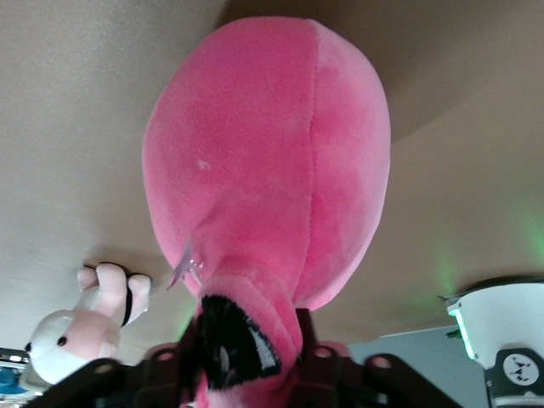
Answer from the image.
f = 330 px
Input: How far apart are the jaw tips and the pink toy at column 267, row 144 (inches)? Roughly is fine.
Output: 4 inches
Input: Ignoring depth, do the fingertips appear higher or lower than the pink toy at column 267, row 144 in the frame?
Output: lower
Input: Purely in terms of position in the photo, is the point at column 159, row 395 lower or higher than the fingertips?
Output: lower
